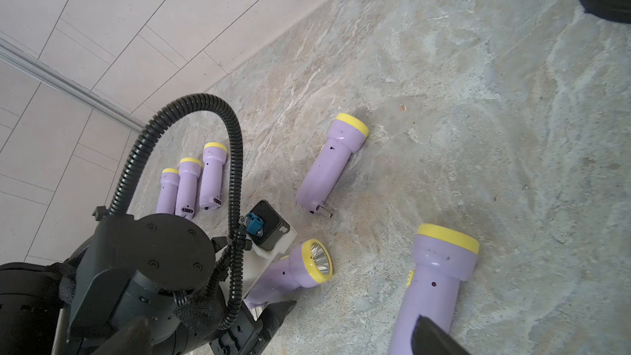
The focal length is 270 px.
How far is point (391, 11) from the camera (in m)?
0.40
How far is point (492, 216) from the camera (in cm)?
23.6
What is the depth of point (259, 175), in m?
0.46
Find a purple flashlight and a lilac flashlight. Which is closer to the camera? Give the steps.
Purple flashlight: at (348, 133), depth ~ 32.4 cm
Lilac flashlight: at (443, 255), depth ~ 21.1 cm
Comparison: 21.1 < 32.4
Closer to the camera: lilac flashlight
